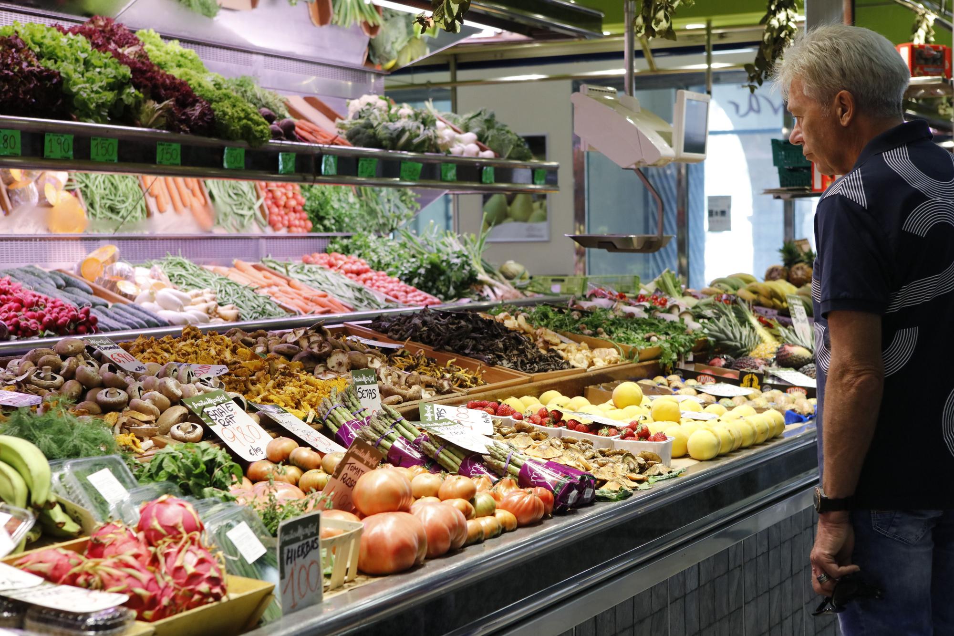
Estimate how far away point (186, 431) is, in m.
2.936
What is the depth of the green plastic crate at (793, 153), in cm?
719.9
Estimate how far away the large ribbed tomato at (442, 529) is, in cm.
236.9
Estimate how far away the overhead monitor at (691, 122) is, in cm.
473.8
